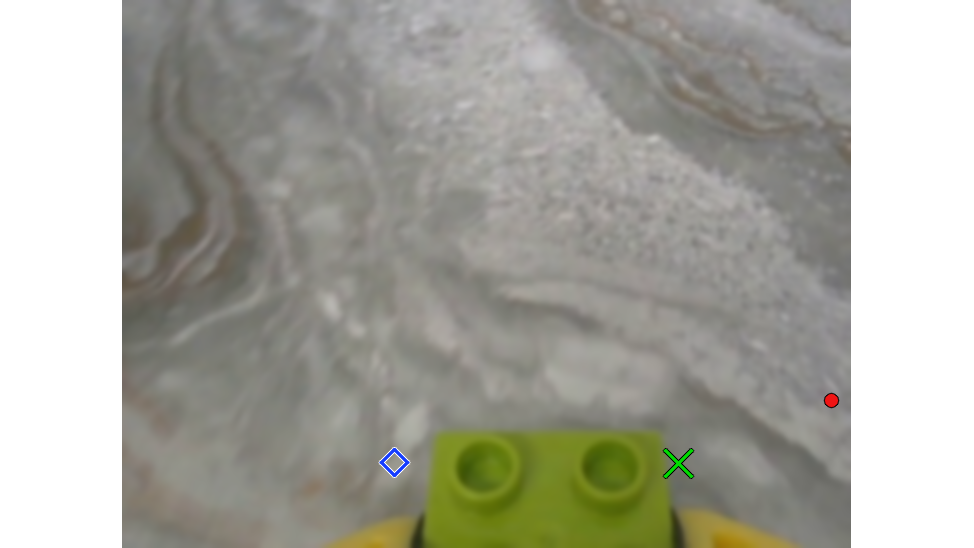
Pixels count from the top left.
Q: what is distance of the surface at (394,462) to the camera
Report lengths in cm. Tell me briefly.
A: About 11.5 cm from the camera.
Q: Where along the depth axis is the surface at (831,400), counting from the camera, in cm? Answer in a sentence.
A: That's 11.9 cm.
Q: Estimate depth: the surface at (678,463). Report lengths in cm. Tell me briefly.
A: Depth: 11.3 cm.
